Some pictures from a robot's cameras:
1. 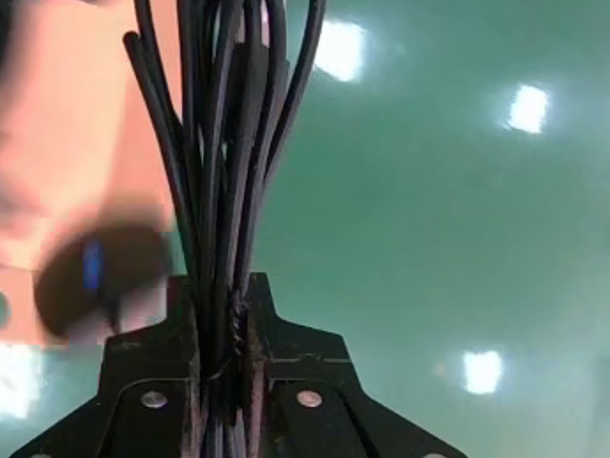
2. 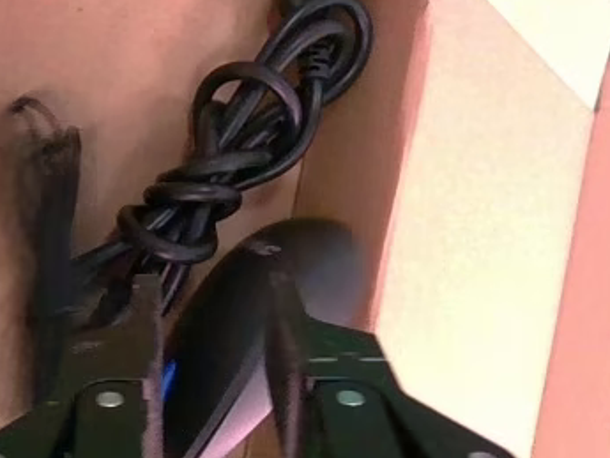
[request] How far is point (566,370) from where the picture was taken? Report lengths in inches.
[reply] around 16.1in
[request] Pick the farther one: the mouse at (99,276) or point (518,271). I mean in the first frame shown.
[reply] point (518,271)
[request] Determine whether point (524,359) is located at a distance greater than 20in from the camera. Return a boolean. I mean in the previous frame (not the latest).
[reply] true
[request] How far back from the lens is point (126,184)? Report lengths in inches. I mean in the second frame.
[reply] around 11.2in
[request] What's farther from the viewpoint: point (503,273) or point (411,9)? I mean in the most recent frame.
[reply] point (503,273)
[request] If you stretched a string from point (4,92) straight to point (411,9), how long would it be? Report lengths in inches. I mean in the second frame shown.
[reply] around 6.1in
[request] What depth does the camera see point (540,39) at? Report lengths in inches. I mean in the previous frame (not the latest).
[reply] around 34.0in
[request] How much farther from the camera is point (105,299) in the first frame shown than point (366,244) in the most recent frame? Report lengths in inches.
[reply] 7.6in
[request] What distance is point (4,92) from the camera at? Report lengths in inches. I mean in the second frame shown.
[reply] around 10.2in
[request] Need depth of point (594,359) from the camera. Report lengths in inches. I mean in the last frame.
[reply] around 16.6in
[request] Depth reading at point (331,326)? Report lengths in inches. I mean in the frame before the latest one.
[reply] around 26.3in
